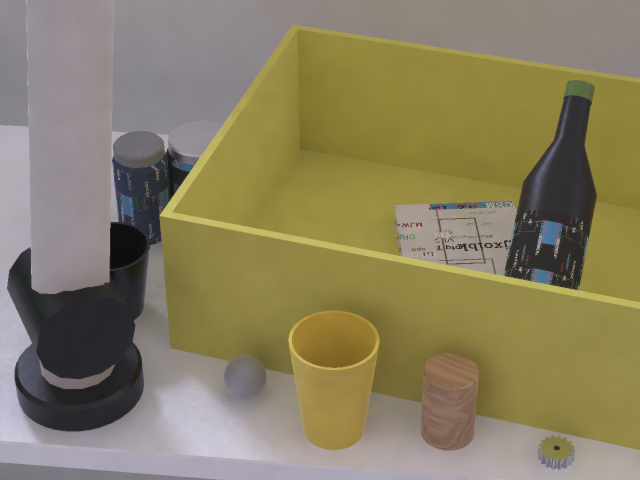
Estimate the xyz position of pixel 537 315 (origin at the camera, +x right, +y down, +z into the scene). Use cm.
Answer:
(20.0, 6.9, 139.1)

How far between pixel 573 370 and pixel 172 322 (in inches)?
16.19

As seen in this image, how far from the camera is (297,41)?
5.801 feet

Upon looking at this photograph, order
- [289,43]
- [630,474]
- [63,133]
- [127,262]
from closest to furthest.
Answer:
[63,133] → [630,474] → [127,262] → [289,43]

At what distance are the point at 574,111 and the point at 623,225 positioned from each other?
9.27 inches

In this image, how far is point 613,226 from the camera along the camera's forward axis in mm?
1730

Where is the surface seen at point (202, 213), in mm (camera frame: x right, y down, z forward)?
(-121, -27, 1558)

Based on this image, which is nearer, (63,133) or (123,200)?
(63,133)

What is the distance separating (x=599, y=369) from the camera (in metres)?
1.41

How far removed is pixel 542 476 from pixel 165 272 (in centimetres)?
41.9

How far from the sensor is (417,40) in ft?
6.35

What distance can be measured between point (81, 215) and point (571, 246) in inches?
19.00

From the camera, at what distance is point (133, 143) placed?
165.7 centimetres

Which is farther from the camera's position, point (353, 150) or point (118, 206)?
point (353, 150)

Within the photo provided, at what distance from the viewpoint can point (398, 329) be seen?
4.773 feet

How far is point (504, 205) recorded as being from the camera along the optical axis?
68.18 inches

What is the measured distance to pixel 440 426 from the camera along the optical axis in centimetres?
142.9
